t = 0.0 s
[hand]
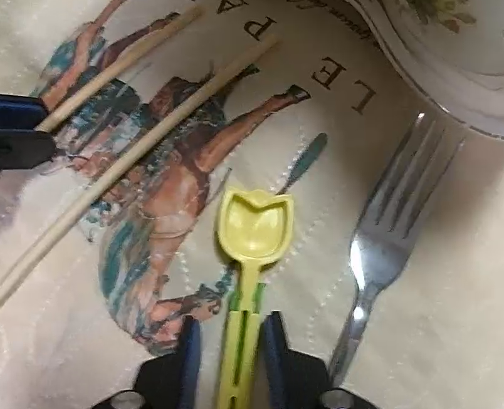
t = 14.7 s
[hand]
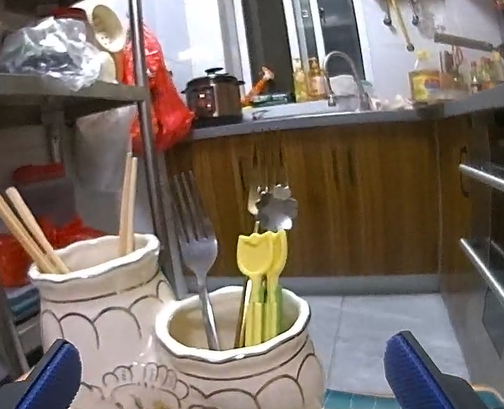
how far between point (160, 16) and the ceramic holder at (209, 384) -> Straight line: 79.6 inches.
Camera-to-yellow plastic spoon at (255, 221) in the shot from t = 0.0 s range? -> Looks like 5.1 inches.
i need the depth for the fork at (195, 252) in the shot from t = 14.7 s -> About 9.4 inches from the camera.
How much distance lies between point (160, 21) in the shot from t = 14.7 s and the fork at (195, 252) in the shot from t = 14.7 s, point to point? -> They're about 75.0 inches apart.
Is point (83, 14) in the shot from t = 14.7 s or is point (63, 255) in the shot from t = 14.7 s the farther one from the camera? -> Looks like point (83, 14) in the shot from t = 14.7 s.
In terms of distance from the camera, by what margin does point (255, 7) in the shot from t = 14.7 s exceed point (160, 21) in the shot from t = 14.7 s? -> Depth difference is 15.6 inches.
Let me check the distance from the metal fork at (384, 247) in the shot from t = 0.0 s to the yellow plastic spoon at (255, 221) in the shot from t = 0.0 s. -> Somewhere around 1.9 inches.
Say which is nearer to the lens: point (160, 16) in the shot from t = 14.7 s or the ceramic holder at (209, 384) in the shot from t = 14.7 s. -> That's the ceramic holder at (209, 384) in the shot from t = 14.7 s.
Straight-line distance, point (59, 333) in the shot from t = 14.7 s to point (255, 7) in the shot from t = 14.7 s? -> My estimate is 95.2 inches.
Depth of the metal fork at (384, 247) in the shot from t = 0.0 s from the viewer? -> About 5.2 inches from the camera.
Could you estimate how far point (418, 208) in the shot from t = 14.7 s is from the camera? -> 58.9 inches from the camera.
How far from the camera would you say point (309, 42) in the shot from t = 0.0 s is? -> 5.7 inches.
